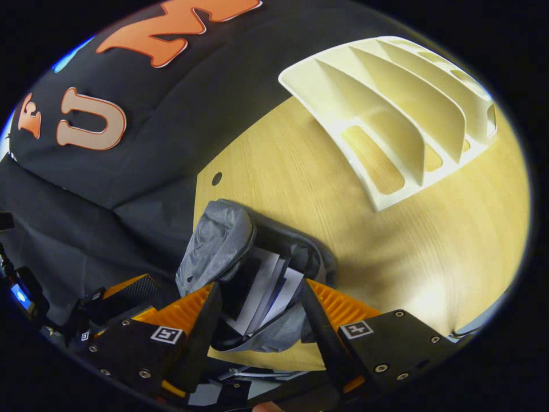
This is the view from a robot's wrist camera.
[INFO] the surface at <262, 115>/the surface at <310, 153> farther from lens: the surface at <262, 115>
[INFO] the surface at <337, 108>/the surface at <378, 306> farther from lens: the surface at <337, 108>
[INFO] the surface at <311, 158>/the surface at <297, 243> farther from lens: the surface at <311, 158>
